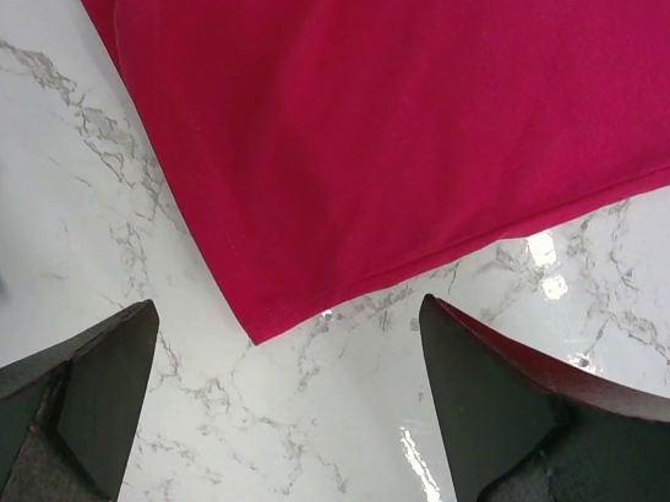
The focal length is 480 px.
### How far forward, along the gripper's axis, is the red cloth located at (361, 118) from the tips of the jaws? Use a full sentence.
Looking down the gripper's axis, the fingertips are behind the red cloth located at (361, 118) by 84 millimeters.

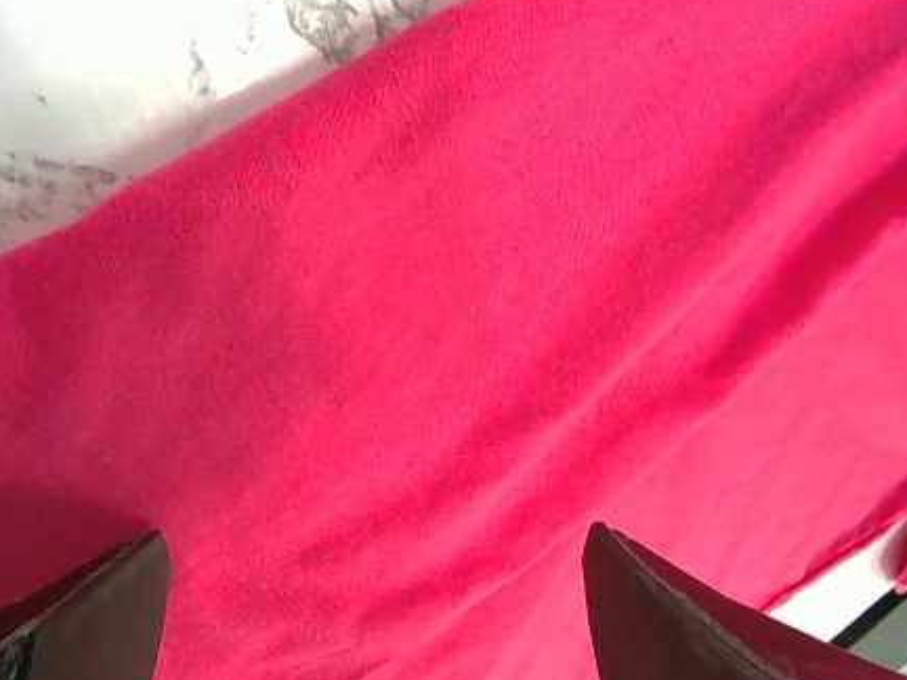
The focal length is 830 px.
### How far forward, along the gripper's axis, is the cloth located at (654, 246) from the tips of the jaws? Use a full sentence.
Looking down the gripper's axis, the fingertips are behind the cloth located at (654, 246) by 70 millimeters.

